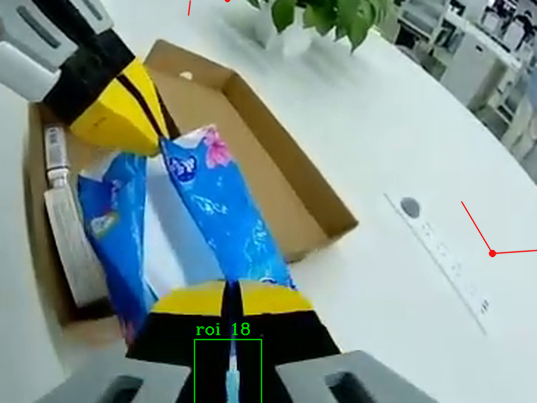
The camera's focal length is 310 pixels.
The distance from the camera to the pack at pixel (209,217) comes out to fourteen centimetres.
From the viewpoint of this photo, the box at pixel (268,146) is forty-one centimetres away.
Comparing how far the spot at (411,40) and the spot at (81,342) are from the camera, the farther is the spot at (411,40).
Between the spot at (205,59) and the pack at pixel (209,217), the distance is thirty-four centimetres.
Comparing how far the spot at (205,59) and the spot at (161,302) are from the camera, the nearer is the spot at (161,302).
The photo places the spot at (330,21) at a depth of fifty-four centimetres.
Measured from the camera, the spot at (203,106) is thirty-eight centimetres away.
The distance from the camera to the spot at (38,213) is twenty-one centimetres.
